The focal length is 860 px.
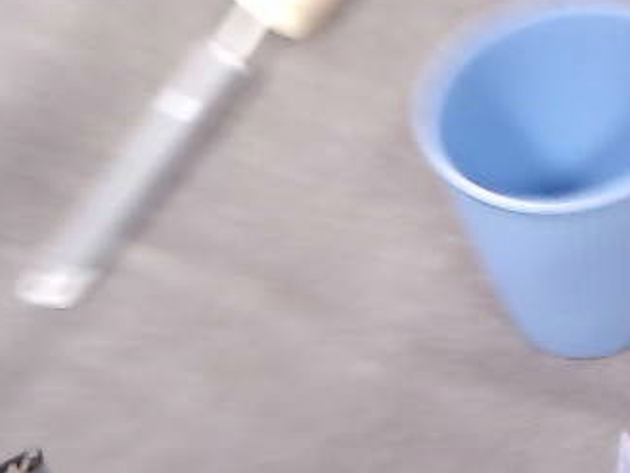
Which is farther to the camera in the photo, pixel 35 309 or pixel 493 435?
pixel 35 309

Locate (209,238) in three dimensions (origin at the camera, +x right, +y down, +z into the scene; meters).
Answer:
(-0.051, 0.001, 0.419)

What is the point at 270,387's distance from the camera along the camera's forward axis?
14.07 inches

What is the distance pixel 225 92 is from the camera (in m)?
0.472

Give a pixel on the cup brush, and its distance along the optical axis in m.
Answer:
[215, 60], 0.484 m

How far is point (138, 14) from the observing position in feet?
1.799

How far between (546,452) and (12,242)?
29.5 cm

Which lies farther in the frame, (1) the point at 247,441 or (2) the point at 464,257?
(2) the point at 464,257

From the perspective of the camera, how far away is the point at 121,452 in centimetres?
36.0

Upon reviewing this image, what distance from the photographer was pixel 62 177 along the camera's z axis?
0.478 metres

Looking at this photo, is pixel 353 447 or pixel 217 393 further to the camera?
pixel 217 393

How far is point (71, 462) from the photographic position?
365 millimetres

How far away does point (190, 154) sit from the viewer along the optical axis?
0.459m

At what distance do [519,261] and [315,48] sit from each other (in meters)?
0.244

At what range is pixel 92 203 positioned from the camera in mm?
457

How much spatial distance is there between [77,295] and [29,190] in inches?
3.45

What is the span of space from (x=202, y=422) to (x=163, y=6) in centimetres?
29.2

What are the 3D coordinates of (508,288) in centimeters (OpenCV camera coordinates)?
(6.8, 1.8, 30.0)
